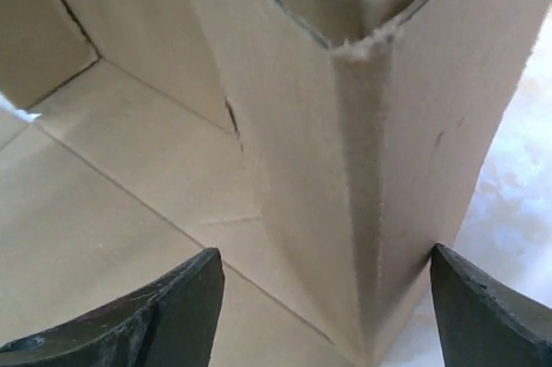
The distance separating the brown corrugated cardboard box at (343, 52) from the fingertips is 3.9 in.
